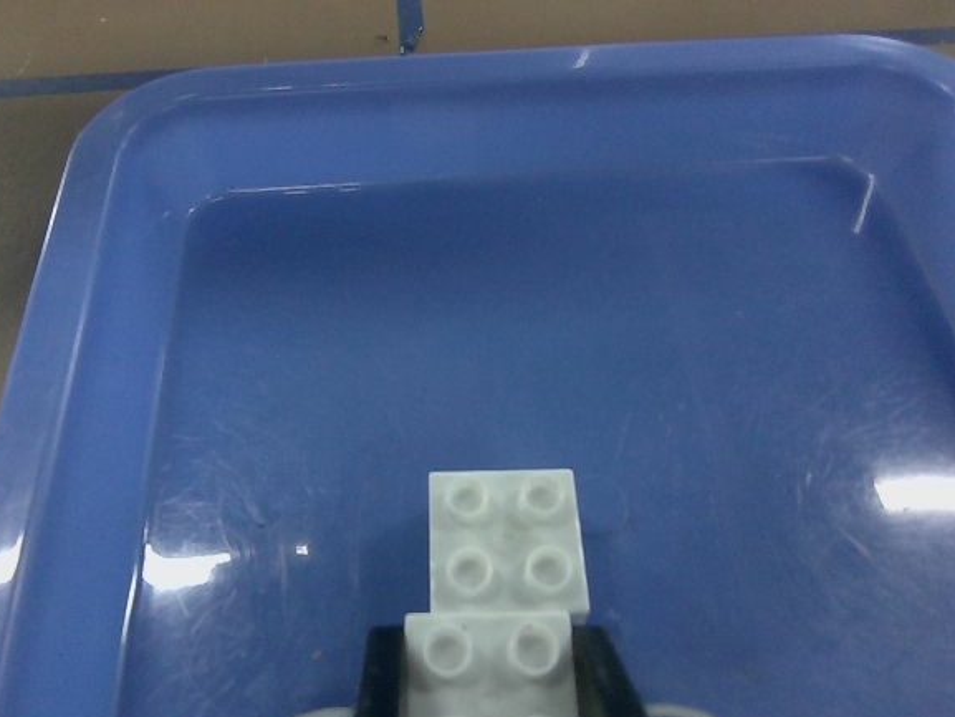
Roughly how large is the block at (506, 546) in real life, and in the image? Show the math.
Real span ≈ 3.1 cm
Endpoints: (431, 546), (581, 546)
Span in the image = 581 − 431 = 150 px
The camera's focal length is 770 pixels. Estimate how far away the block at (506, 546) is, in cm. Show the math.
Distance from the camera = focal length × real span / span in the image = 770 × 3.1 / 150 = 15.9 cm
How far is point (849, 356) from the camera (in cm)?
20.9
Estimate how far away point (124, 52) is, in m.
0.292
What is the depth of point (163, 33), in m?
0.298
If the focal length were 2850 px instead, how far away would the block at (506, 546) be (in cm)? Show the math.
Distance from the camera = focal length × real span / span in the image = 2850 × 3.1 / 150 = 58.9 cm
